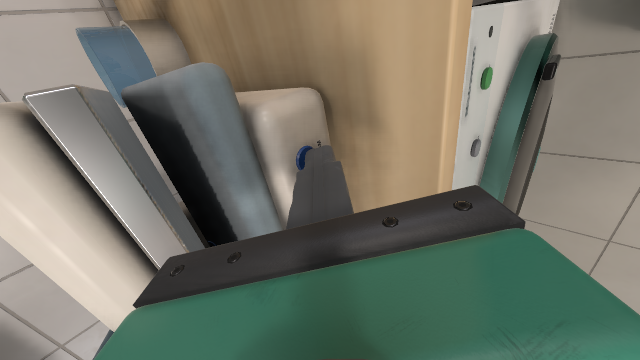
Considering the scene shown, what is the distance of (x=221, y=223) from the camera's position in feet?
0.80

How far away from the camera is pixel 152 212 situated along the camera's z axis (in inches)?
4.73

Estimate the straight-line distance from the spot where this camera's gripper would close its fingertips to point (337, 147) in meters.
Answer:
0.03

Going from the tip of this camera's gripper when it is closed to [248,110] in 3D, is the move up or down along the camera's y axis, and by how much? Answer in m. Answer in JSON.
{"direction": "up", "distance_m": 0.034}

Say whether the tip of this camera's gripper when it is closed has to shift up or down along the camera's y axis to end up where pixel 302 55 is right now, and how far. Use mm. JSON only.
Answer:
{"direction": "up", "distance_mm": 87}

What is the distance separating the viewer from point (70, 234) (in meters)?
0.10

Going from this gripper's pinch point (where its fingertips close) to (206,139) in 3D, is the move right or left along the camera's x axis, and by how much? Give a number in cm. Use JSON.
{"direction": "left", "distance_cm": 7.4}

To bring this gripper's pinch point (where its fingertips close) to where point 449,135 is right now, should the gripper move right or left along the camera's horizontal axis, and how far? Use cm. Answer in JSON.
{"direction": "right", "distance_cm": 8.1}

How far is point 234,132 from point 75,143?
0.07 metres

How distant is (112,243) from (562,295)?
0.17m

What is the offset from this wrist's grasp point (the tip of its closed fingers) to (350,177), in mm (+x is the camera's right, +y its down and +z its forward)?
(27, 13, 33)

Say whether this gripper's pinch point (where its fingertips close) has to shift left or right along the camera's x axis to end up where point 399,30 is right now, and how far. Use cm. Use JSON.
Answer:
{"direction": "right", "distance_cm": 4.4}

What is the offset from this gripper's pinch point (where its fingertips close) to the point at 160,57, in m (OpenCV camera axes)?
(-0.220, -0.152, 0.126)

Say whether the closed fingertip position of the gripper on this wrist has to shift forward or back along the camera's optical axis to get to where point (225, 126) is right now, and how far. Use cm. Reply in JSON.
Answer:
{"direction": "back", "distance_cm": 4.3}

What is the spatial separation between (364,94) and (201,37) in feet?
0.80

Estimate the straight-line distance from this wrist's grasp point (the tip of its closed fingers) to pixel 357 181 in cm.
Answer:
4.8

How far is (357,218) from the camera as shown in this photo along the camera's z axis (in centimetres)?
7.3

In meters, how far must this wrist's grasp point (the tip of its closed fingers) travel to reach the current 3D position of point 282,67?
0.10

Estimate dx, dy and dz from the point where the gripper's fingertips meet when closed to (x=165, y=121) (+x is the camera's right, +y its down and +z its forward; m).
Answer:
(-0.134, -0.034, 0.010)

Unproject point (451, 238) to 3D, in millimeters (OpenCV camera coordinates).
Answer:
(33, 15, 57)
